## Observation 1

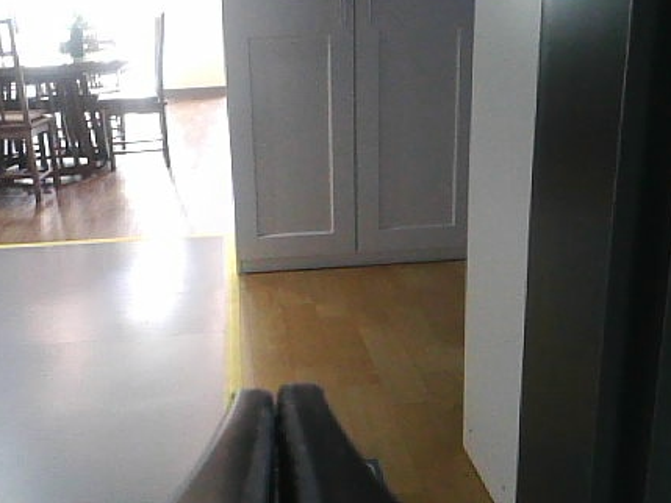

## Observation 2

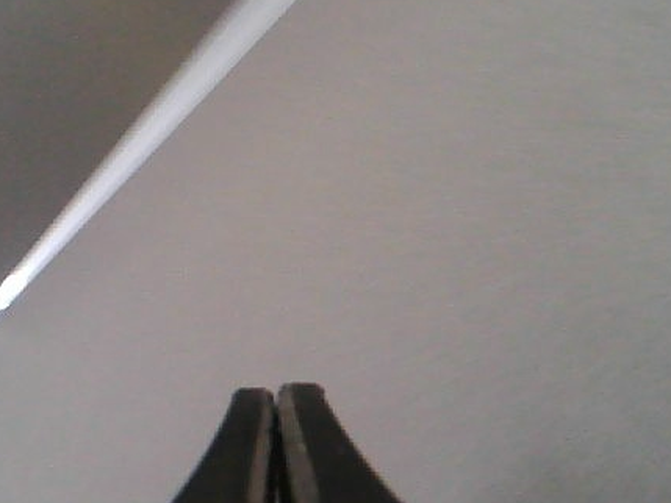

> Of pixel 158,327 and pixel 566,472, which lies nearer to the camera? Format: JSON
{"result": "pixel 566,472"}
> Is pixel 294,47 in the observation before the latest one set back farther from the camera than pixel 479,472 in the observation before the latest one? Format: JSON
{"result": true}
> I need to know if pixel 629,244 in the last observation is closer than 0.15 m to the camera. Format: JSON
{"result": false}
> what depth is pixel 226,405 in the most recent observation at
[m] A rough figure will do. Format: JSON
{"result_m": 0.4}
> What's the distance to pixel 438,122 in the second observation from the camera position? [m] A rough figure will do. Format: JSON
{"result_m": 0.4}
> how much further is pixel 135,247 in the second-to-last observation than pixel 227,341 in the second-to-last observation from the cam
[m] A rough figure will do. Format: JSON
{"result_m": 0.8}
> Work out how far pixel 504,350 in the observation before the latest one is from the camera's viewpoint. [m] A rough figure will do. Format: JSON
{"result_m": 1.4}
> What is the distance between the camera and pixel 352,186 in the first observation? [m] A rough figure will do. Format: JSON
{"result_m": 2.5}
